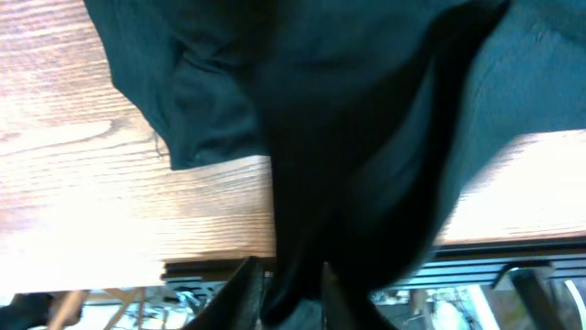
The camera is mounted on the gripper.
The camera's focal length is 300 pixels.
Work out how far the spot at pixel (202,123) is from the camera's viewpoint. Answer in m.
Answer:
0.199
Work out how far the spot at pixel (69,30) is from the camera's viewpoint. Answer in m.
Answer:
0.172
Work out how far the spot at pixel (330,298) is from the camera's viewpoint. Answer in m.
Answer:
0.075
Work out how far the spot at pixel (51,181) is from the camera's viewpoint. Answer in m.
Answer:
0.264
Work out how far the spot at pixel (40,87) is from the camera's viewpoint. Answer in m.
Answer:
0.198
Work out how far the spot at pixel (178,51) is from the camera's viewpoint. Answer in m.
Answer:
0.175
